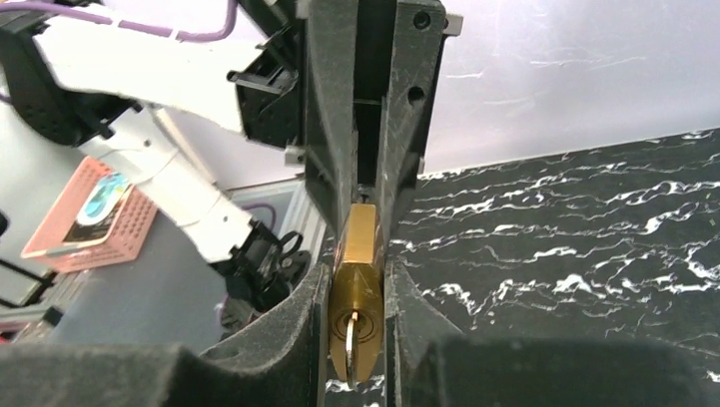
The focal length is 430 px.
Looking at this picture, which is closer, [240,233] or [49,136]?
[49,136]

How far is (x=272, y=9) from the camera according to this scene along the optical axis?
27.7cm

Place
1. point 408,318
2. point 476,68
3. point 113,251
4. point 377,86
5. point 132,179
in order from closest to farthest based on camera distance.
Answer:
1. point 408,318
2. point 377,86
3. point 132,179
4. point 476,68
5. point 113,251

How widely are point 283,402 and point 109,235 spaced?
87.6 centimetres

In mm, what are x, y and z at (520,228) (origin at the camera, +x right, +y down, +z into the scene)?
(229, 36, 604)

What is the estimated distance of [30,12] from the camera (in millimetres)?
385

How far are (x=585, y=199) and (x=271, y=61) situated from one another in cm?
48.2

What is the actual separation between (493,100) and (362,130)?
53.4cm

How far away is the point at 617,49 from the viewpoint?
2.015ft

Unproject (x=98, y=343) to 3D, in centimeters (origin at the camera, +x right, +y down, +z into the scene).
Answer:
(-43.3, 23.3, 72.6)

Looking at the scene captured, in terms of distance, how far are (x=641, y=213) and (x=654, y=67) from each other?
0.775ft

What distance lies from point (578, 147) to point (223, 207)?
1.825 feet

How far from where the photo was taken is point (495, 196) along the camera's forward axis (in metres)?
0.667

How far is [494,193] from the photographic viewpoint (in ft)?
2.208

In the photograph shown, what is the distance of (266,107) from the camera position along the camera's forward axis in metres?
0.327

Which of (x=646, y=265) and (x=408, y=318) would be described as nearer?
(x=408, y=318)

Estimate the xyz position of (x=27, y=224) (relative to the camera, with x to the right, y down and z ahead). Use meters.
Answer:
(-1.645, 0.108, 2.210)

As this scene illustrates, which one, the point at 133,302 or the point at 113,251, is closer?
the point at 133,302

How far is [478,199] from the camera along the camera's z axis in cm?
67.4

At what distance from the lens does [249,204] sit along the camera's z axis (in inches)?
34.50

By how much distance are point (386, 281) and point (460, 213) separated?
559mm

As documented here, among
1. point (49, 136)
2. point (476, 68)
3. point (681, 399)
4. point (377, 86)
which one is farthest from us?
point (476, 68)

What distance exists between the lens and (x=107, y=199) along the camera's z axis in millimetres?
957
